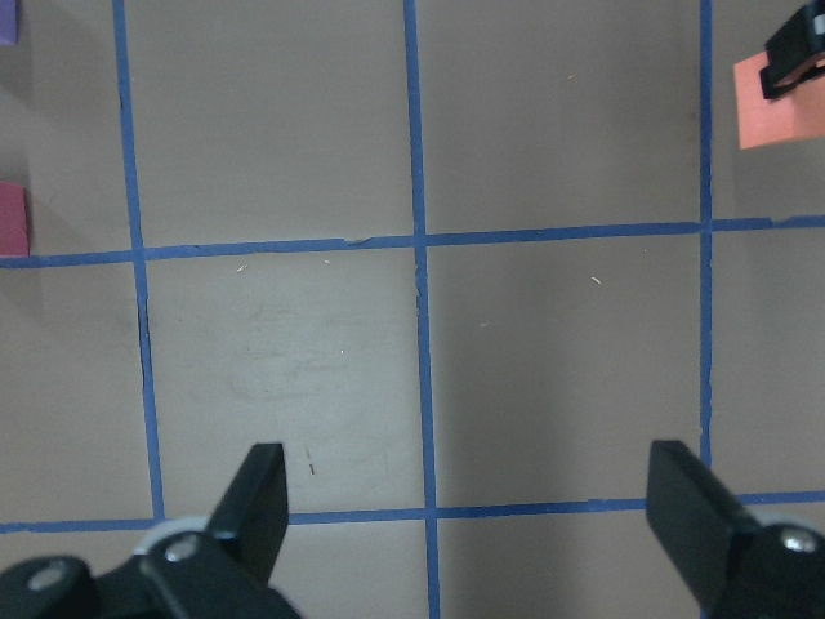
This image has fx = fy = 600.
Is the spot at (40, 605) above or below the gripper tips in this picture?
below
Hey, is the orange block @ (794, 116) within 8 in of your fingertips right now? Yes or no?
no
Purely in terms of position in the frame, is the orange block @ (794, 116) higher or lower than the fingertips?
higher
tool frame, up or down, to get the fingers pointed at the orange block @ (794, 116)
up
